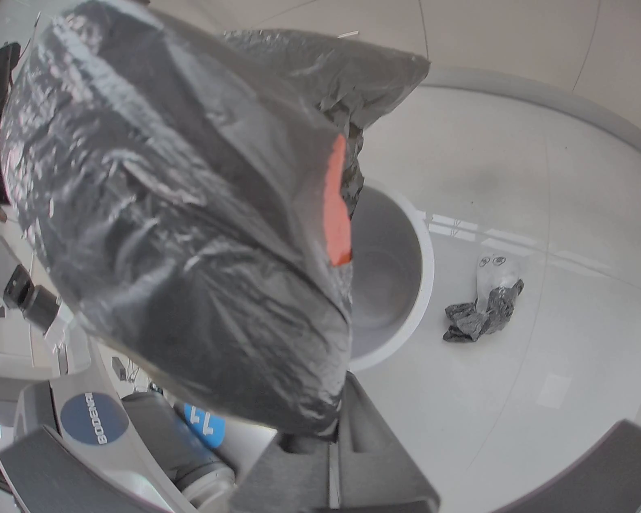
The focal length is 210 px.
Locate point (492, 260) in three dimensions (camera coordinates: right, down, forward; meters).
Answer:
(0.313, 0.006, 0.315)

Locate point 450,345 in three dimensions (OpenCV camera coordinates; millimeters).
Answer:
(255, 176, 352)

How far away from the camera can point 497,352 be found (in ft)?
1.00

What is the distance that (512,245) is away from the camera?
33.6cm

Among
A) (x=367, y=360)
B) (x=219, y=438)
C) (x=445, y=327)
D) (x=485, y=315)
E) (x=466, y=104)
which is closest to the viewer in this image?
(x=367, y=360)

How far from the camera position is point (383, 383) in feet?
1.26

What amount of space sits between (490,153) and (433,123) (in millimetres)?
169

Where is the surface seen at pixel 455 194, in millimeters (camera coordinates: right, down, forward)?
(301, -140, 410)

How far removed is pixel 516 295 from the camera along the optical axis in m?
0.27

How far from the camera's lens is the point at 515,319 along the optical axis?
0.30m

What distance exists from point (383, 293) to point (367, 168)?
32.3 centimetres

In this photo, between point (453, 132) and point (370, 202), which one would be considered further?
point (453, 132)

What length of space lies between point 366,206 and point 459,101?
52.3cm

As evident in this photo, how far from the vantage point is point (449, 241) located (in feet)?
1.31

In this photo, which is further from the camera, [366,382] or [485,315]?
[366,382]

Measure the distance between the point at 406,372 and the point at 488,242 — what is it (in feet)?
1.04

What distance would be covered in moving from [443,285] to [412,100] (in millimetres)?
538

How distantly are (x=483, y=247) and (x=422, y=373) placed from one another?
0.942 feet

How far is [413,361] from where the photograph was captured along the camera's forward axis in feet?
1.23

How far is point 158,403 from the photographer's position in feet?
0.80

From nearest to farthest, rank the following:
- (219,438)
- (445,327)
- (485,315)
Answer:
1. (219,438)
2. (485,315)
3. (445,327)

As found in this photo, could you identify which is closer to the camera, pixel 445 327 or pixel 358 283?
pixel 445 327

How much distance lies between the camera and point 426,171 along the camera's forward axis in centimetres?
45.0
